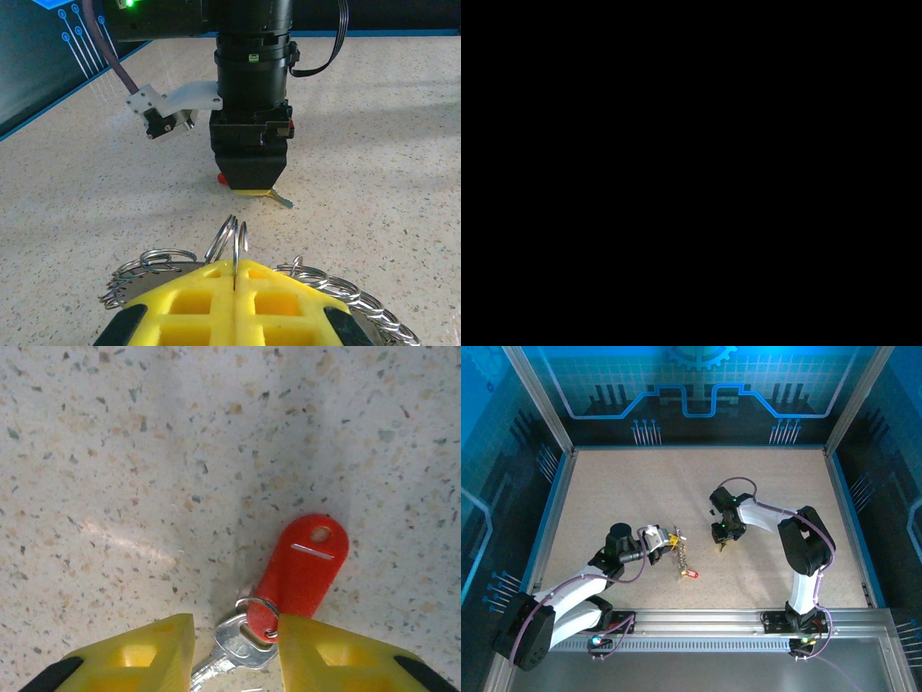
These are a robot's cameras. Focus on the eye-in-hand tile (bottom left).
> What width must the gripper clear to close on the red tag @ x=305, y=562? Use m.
About 0.021 m
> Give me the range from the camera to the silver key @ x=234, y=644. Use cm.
About 10.6 cm
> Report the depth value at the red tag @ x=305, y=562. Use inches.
About 3.5 in
